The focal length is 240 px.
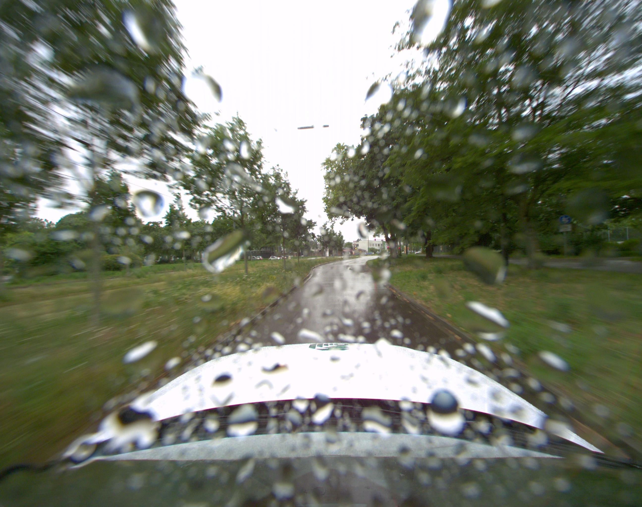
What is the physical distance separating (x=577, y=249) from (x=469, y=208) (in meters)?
11.2

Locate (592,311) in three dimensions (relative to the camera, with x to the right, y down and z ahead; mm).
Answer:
(4481, 985, 4033)

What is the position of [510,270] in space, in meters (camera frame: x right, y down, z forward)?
(7.21, 0.70, 9.37)

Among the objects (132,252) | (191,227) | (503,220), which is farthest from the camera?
(132,252)

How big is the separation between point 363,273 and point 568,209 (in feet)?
49.0

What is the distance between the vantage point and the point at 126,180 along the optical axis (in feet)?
13.2

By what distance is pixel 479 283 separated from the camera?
8071 mm

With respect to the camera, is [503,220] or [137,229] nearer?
[503,220]

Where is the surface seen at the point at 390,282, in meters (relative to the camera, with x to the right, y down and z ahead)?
(3.04, 1.40, 11.24)

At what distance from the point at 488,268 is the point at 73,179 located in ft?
43.3

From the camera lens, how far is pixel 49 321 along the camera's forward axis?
4.20m

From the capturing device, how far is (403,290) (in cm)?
891

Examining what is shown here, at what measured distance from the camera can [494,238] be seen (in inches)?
1177

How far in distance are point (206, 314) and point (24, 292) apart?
1190 centimetres

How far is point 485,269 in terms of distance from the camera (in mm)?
10370

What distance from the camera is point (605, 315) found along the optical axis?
13.2 ft

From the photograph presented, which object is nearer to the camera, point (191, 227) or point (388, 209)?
point (388, 209)

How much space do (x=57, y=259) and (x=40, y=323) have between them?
24958 millimetres

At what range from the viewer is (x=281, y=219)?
17.2 metres

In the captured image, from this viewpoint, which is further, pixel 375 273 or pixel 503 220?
pixel 375 273

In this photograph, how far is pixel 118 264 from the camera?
26.6 m

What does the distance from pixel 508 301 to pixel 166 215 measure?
2392cm

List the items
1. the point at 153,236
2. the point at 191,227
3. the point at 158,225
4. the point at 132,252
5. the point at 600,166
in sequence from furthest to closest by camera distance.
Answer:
the point at 158,225
the point at 153,236
the point at 132,252
the point at 191,227
the point at 600,166
